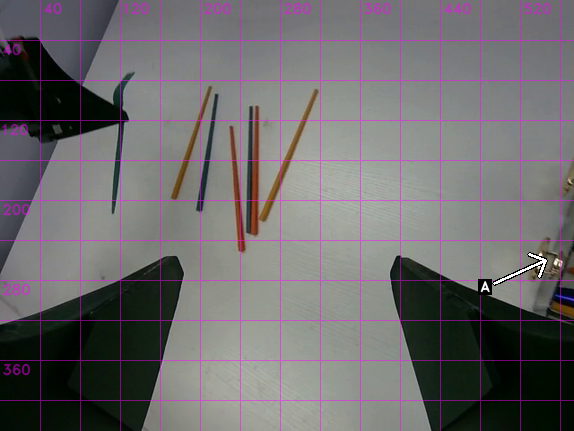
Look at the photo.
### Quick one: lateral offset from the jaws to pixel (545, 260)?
Close to 0.215 m to the right.

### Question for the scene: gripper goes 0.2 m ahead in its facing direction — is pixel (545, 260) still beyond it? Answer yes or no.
No

